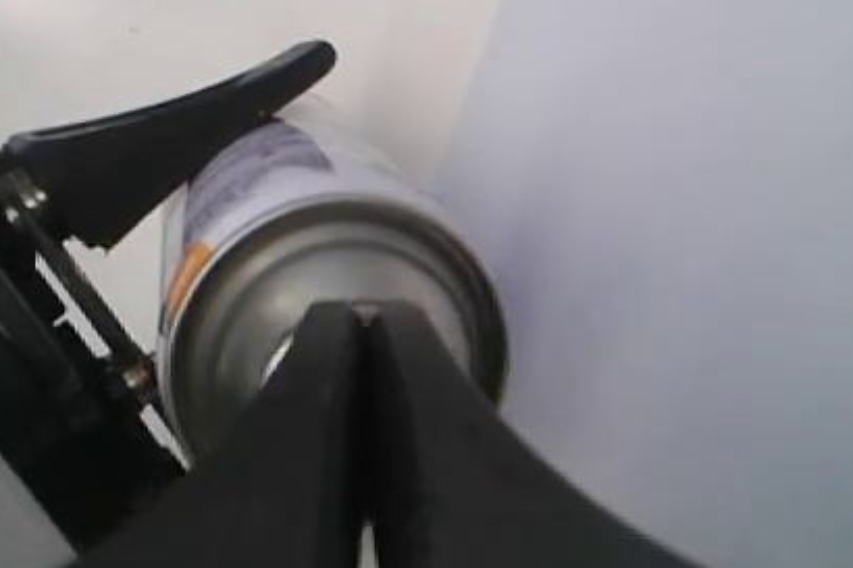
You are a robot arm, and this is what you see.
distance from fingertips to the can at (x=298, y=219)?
approx 32 mm
